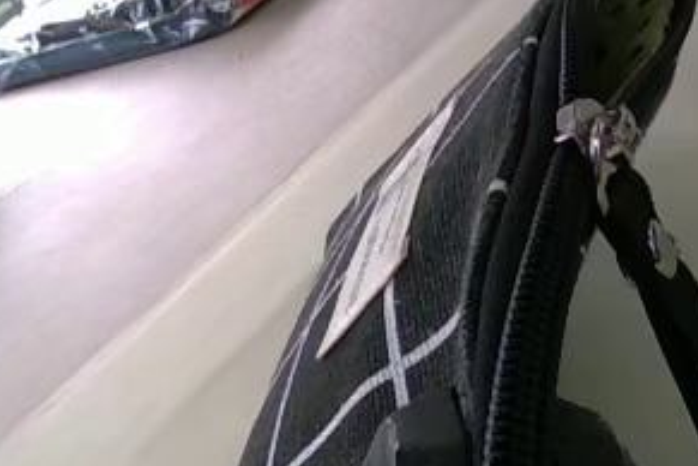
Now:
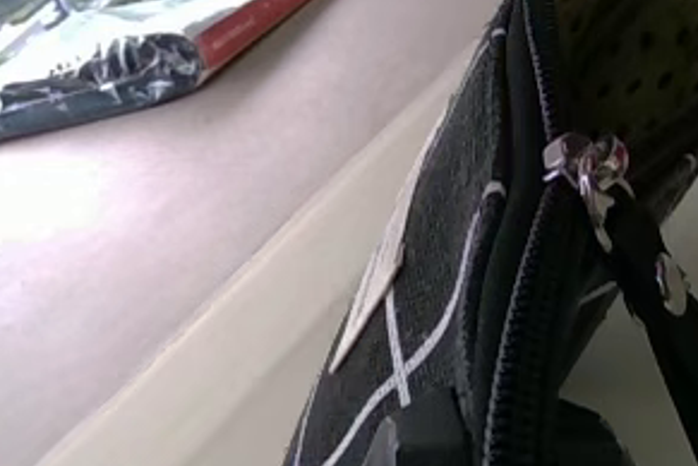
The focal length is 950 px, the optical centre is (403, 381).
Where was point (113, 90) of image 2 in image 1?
[148, 28]
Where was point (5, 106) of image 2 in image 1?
[43, 46]
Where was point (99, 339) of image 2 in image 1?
[137, 259]
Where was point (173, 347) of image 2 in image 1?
[209, 263]
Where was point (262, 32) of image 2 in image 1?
out of view
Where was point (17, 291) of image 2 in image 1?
[57, 219]
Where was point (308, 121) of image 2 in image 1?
[340, 55]
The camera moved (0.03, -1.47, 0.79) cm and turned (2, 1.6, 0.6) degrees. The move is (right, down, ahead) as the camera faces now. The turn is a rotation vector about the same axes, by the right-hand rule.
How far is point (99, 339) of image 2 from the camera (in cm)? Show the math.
Match in image 1: (137, 259)
Lens distortion: small
Without the rotation = (137, 259) rotated by (-2, -1.6, -0.6) degrees = (108, 295)
Parallax in y = 295 - 339 = -44 px
Pixels from centre = 295 - 381 = -86 px
Depth = (focal length * move down - pixels from centre * move ahead) / parallax = (950 * (-1.47) - (-86) * 0.79) / (-44) = (-1396.5 - (-67.94)) / (-44) = -1328.56 / (-44) = 30.2 cm
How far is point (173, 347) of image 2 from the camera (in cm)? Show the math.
Match in image 1: (209, 263)
Lens distortion: small
Without the rotation = (209, 263) rotated by (-2, -1.6, -0.6) degrees = (181, 298)
Parallax in y = 298 - 347 = -49 px
Pixels from centre = 298 - 381 = -83 px
Depth = (focal length * move down - pixels from centre * move ahead) / parallax = (950 * (-1.47) - (-83) * 0.79) / (-49) = (-1396.5 - (-65.57)) / (-49) = -1330.93 / (-49) = 27.2 cm
